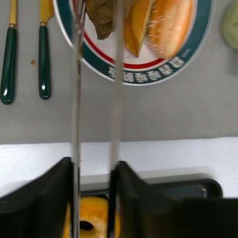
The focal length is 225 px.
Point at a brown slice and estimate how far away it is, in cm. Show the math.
Location: (102, 19)
Opposite edges: (90, 19), (112, 19)
Size in pixels = 112 − 90 = 22 px
Actual size ≈ 2.5 cm
Distance = focal length × actual size / size in pixels = 225 × 2.5 / 22 = 25.6 cm
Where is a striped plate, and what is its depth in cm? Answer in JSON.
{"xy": [147, 74], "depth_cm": 28.3}
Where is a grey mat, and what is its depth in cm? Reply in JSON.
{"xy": [147, 114], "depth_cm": 31.0}
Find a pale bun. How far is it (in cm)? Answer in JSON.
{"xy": [170, 23], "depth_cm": 25.4}
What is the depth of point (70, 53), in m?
0.27
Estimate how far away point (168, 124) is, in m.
0.32
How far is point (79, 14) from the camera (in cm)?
25.1
